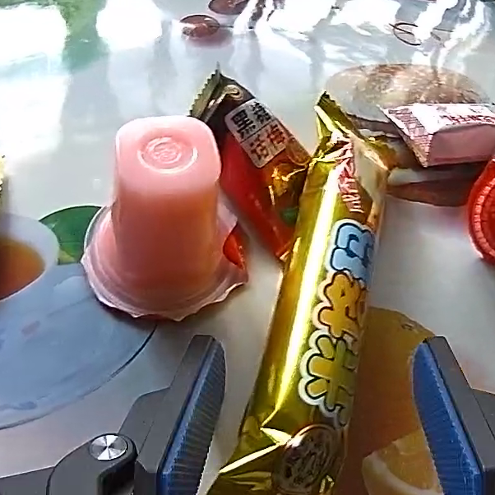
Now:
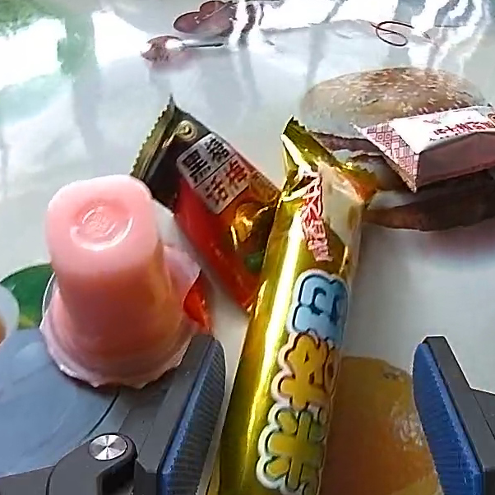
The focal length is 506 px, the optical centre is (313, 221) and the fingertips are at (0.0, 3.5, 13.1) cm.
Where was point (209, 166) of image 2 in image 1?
[254, 125]
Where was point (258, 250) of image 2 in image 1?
[292, 206]
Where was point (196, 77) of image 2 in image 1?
[231, 55]
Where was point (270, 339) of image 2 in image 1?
[308, 276]
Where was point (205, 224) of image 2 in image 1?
[247, 176]
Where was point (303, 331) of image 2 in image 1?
[339, 269]
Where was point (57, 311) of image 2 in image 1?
[103, 243]
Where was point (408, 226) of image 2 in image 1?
[422, 200]
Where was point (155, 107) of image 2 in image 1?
[196, 75]
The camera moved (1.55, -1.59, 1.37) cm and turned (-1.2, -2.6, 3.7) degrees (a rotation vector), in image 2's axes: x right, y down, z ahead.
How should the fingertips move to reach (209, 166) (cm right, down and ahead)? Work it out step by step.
Match in image 1: (254, 125)
Lens distortion: small
Without the rotation = (254, 125) rotated by (1.2, 2.6, -3.7) degrees = (271, 118)
Parallax in x = 271 − 209 = 62 px
Pixels from centre = 271 − 313 = -42 px
Depth = (focal length × move right − pixels from centre × move ahead) ÷ parallax = (506 × 1.55 − (-42) × 1.37) ÷ 62 = (784.3 − (-57.54)) ÷ 62 = 841.84 ÷ 62 = 13.6 cm
Right of the camera = (x − centre x) × depth ÷ focal length = (209 − 313) × 13.6 ÷ 506 = -2.8 cm
Down from the camera = (y − centre y) × depth ÷ focal length = (166 − 221) × 13.6 ÷ 506 = -1.5 cm
From the fingertips = (right, down, depth) − fingertips = (-2.8, -1.5, 13.6) − (0.0, 3.5, 13.1) = (-2.8, -5.0, 0.5) cm
Between the fingers? no
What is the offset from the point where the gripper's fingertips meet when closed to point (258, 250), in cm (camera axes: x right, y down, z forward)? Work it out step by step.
Match in image 1: (292, 206)
Lens distortion: small
Without the rotation = (292, 206) rotated by (1.2, 2.6, -3.7) degrees = (314, 196)
Parallax in x = 314 − 258 = 56 px
Pixels from centre = 314 − 313 = 1 px
Depth = (focal length × move right − pixels from centre × move ahead) ÷ parallax = (506 × 1.55 − 1 × 1.37) ÷ 56 = (784.3 − 1.37) ÷ 56 = 782.93 ÷ 56 = 14.0 cm
Right of the camera = (x − centre x) × depth ÷ focal length = (258 − 313) × 14.0 ÷ 506 = -1.5 cm
Down from the camera = (y − centre y) × depth ÷ focal length = (250 − 221) × 14.0 ÷ 506 = 0.8 cm
From the fingertips = (right, down, depth) − fingertips = (-1.5, 0.8, 14.0) − (0.0, 3.5, 13.1) = (-1.5, -2.7, 0.9) cm
Between the fingers? no
